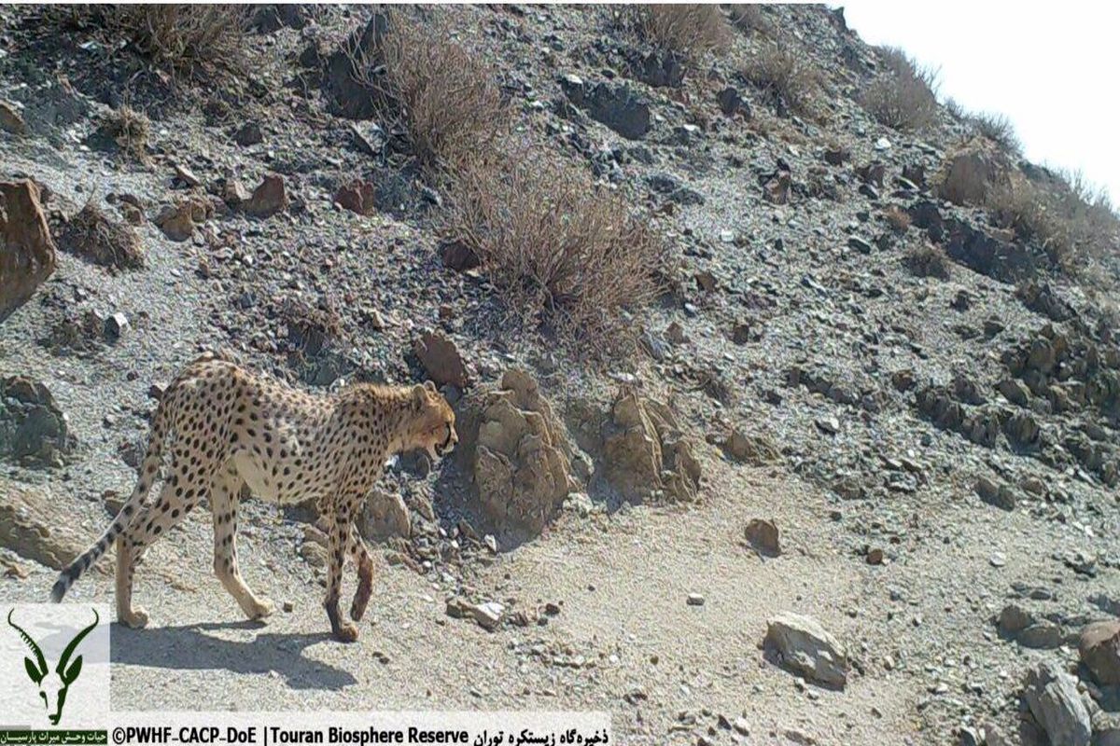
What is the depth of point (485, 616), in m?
8.203
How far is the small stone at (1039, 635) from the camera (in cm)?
922.7
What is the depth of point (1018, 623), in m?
9.461
